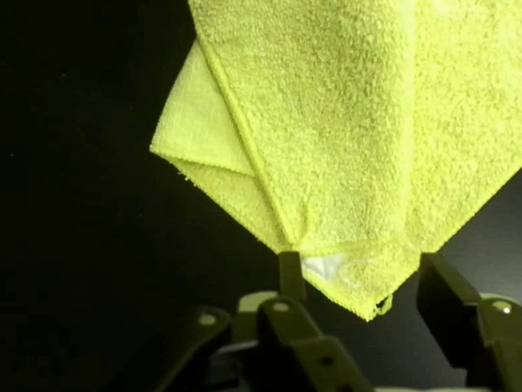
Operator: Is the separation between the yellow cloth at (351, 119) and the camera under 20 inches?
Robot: Yes.
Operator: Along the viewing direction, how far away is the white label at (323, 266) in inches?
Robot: Close to 10.5 inches.
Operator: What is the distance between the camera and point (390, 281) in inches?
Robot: Close to 10.4 inches.
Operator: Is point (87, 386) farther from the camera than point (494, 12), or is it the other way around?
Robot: I'd go with point (87, 386).
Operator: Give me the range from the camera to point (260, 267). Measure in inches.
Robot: I'd say 11.0 inches.
